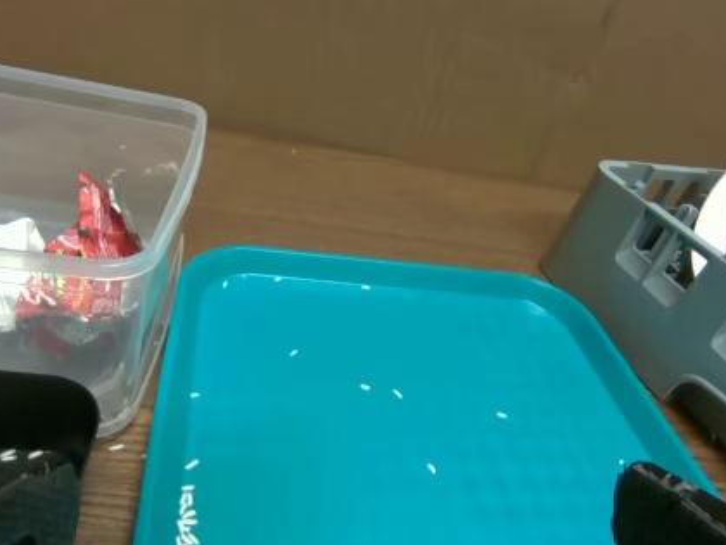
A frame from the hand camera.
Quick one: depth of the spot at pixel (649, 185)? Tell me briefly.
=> The depth of the spot at pixel (649, 185) is 48.8 cm.
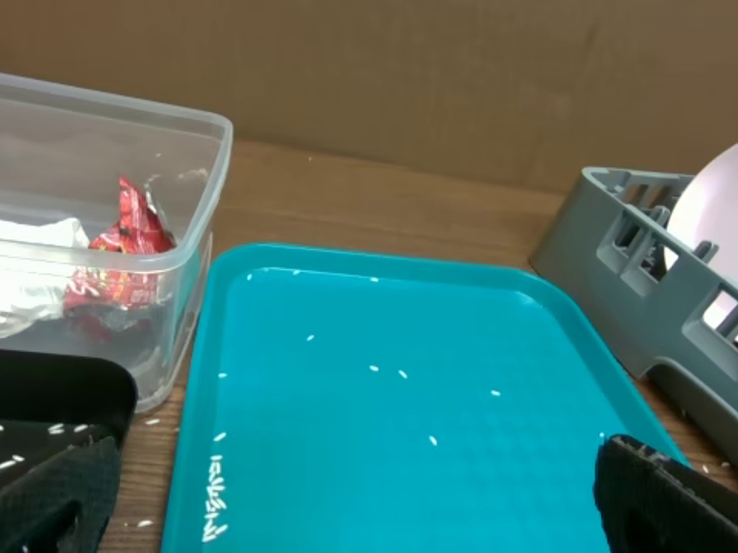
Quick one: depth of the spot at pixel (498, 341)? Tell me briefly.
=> The depth of the spot at pixel (498, 341) is 38.7 cm.
